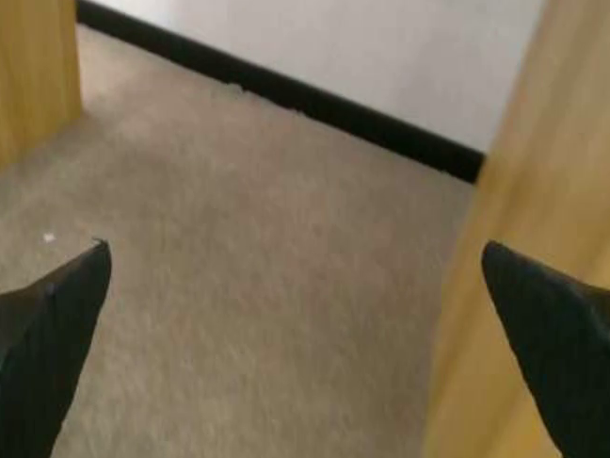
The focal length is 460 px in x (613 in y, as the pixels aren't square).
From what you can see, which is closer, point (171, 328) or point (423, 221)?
point (171, 328)

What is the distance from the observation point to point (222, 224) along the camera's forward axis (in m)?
0.737

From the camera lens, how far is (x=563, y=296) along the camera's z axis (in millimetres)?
101

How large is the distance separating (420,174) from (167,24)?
599mm

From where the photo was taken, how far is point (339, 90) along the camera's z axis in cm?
94.2

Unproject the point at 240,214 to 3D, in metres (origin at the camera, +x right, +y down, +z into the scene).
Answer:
(-0.107, -0.017, 0.760)

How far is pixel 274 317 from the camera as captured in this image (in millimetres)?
639

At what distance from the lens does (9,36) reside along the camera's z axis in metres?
0.689

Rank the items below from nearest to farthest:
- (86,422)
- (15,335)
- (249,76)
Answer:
(15,335)
(86,422)
(249,76)

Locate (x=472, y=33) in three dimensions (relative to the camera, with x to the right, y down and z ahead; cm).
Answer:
(28.6, -25.1, 83.3)

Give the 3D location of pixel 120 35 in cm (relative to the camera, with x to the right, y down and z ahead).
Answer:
(-42.9, -33.8, 105.4)

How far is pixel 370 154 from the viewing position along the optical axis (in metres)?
0.971

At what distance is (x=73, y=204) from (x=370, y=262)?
0.474m

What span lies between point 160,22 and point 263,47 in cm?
24.9

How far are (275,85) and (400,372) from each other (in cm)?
54.8

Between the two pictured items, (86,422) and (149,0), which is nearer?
(86,422)

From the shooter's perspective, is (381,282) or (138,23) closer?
(381,282)

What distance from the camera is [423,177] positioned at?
0.954 meters

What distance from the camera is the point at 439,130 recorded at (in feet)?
2.985

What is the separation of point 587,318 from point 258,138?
2.794 ft

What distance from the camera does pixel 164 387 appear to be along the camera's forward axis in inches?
20.85

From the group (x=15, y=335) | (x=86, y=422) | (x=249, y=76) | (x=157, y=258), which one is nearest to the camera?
(x=15, y=335)

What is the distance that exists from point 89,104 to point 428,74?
64.5 cm
